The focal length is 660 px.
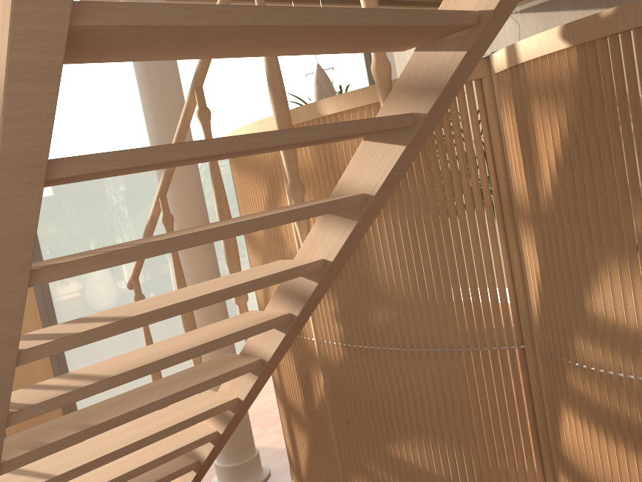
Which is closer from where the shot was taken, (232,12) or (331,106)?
(232,12)

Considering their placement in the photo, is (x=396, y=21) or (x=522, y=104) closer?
(x=396, y=21)

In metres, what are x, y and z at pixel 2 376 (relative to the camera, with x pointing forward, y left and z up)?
(1.32, 0.64, -0.27)

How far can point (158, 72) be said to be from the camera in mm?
2987

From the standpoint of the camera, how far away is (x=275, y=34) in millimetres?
1073

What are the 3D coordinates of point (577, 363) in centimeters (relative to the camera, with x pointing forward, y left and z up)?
(159, -62, -29)

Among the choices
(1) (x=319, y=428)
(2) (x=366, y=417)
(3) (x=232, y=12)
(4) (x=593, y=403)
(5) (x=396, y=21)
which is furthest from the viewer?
(1) (x=319, y=428)

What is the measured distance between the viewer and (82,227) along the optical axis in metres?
4.51

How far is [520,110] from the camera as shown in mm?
1580

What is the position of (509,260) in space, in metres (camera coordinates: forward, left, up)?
(1.78, -0.51, -0.05)

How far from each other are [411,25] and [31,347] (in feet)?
3.28

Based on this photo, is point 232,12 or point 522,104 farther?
point 522,104

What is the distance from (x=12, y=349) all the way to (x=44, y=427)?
2.55 ft

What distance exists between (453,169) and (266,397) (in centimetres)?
303

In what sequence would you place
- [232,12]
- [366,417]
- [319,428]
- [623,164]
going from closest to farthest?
[232,12]
[623,164]
[366,417]
[319,428]

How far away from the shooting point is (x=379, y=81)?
1.60 m

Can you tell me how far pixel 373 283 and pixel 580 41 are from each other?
0.92m

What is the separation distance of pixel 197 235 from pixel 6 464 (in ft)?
2.87

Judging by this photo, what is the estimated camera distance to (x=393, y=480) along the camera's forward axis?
2.11m

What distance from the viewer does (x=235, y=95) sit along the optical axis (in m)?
5.37

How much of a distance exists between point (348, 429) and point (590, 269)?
107cm

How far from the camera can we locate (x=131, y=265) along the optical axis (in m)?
4.73

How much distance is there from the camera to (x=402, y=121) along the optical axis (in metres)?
1.50
